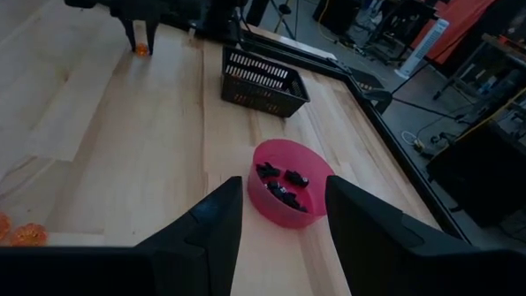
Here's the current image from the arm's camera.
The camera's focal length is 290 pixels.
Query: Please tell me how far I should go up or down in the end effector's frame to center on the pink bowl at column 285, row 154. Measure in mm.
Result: 105 mm down
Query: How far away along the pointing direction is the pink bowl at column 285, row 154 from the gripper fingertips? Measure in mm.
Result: 269 mm
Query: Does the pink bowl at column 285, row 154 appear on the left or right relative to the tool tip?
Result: right
